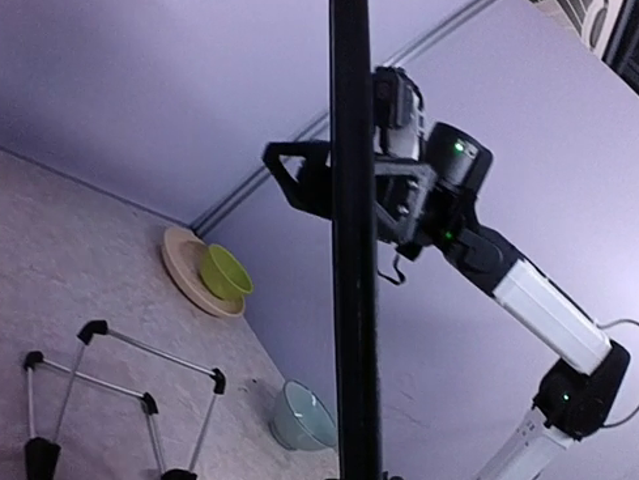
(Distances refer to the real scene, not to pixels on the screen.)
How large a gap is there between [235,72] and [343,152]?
75.2 centimetres

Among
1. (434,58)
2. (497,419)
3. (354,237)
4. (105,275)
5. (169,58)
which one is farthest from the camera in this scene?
(434,58)

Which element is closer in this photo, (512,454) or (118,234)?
(512,454)

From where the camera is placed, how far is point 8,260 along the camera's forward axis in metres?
0.418

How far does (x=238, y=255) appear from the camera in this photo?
1008 millimetres

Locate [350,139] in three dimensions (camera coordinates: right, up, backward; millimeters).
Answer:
(4, 14, -64)

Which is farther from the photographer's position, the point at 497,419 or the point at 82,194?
the point at 497,419

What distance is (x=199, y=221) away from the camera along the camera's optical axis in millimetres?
1023

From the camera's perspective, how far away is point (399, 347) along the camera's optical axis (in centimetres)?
84.9

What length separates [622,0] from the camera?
1792 millimetres

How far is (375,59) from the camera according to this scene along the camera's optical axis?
93.6 cm

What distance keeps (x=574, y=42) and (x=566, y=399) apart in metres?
0.792

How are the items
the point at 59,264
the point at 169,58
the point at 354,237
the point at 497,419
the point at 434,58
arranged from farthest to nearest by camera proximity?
the point at 434,58 → the point at 497,419 → the point at 169,58 → the point at 59,264 → the point at 354,237

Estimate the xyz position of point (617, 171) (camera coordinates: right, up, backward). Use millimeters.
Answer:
(585, 143, -777)

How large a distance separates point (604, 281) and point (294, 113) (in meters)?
0.697

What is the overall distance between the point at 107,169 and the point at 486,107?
744 millimetres

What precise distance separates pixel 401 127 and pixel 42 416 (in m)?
0.397

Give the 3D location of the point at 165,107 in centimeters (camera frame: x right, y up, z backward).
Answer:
(-25.6, 21.8, -71.6)

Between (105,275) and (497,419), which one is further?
(497,419)

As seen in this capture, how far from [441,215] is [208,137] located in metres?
0.540

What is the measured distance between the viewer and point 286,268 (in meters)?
0.962

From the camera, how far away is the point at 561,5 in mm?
2220

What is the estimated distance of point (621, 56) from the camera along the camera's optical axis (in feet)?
7.847
